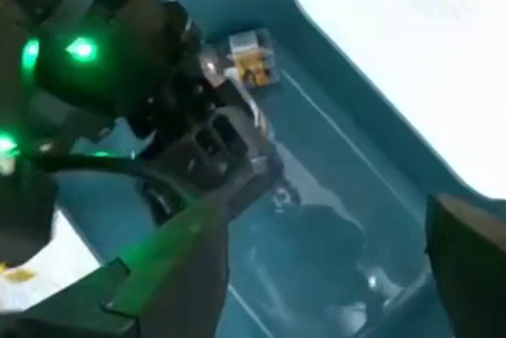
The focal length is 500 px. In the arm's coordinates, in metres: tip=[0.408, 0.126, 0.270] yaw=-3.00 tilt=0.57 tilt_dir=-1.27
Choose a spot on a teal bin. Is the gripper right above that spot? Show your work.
Teal bin: pixel (331, 329)
Spot straight below the gripper: (333, 225)
Error right in the picture ≈ -0.001 m
Error up in the picture ≈ -0.074 m
Picture right, in the arm's axes = (cos(yaw), sin(yaw)) = (cos(-3.00), sin(-3.00)) = (-0.990, -0.141)
Picture up, in the arm's axes = (-sin(yaw), cos(yaw)) = (0.141, -0.990)
Move = error right · picture right + error up · picture up = -0.001 · (-0.990, -0.141) + (-0.074) · (0.141, -0.990) = (-0.009, 0.073) m
New position = tip + move = (0.408, 0.126) + (-0.009, 0.073) = (0.399, 0.199) m
Distance to move = √((-0.009)² + 0.073²) = 0.074 m
Lined up (within 0.02 m)? 0.074 ≥ 0.02, so no
